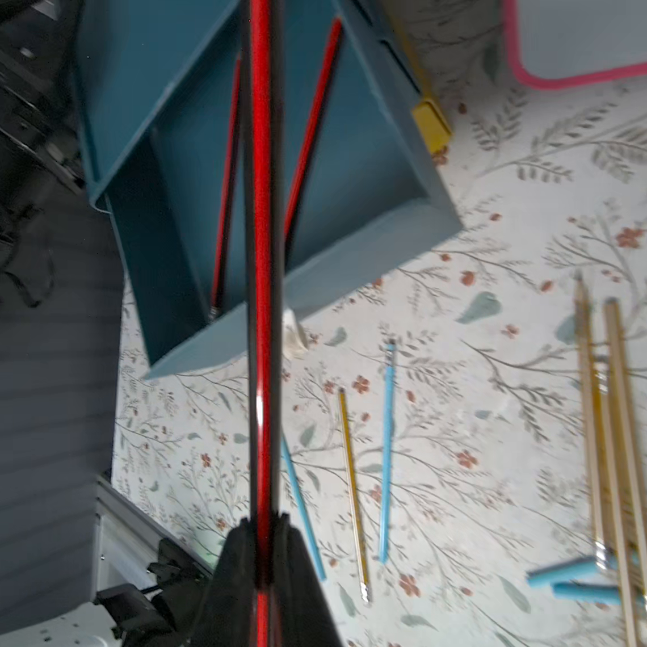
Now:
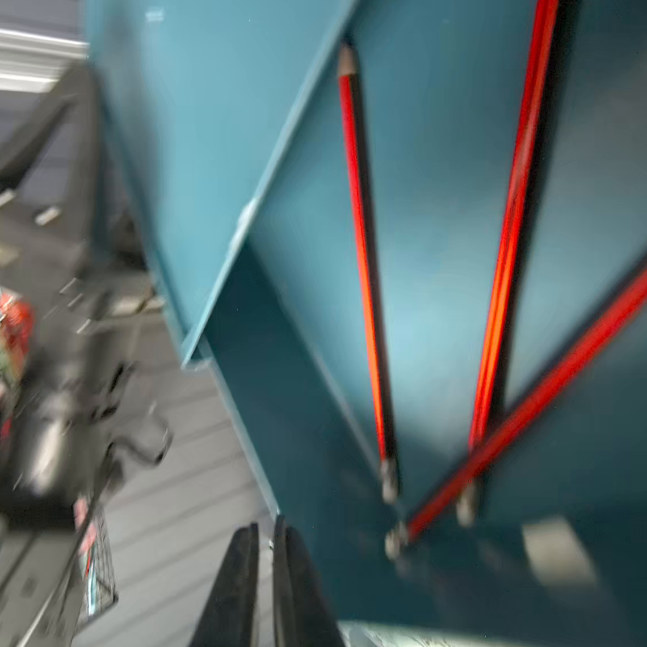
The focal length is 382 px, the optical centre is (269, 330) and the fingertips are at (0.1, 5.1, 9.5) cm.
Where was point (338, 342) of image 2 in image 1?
[197, 236]
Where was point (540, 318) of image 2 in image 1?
[313, 210]
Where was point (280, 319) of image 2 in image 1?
[163, 204]
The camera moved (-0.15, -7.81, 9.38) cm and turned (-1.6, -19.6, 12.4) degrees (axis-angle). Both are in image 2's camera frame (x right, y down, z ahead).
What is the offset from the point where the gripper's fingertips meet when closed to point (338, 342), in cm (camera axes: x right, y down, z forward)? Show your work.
Match in image 1: (197, 236)
Lens distortion: small, but non-square pixels can throw off triangulation
Depth ~ 19.7 cm
Right of the camera = (x - centre x) * depth / focal length = (338 - 269) * 19.7 / 382 = 3.6 cm
Down from the camera = (y - centre y) * depth / focal length = (342 - 330) * 19.7 / 382 = 0.6 cm
Offset = (right, down, depth) - fingertips = (3.6, 0.6, 19.7) - (0.1, 5.1, 9.5) = (3.5, -4.5, 10.2) cm
If I closed now, would that point be between the fingertips? no
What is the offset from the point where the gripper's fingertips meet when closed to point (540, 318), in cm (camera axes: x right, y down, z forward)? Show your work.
Match in image 1: (313, 210)
Lens distortion: small, but non-square pixels can throw off triangulation
Depth ~ 12.0 cm
Right of the camera = (x - centre x) * depth / focal length = (540 - 269) * 12.0 / 382 = 8.5 cm
Down from the camera = (y - centre y) * depth / focal length = (318 - 330) * 12.0 / 382 = -0.4 cm
Offset = (right, down, depth) - fingertips = (8.5, -0.4, 12.0) - (0.1, 5.1, 9.5) = (8.4, -5.5, 2.5) cm
If I closed now, would that point be between the fingertips? no
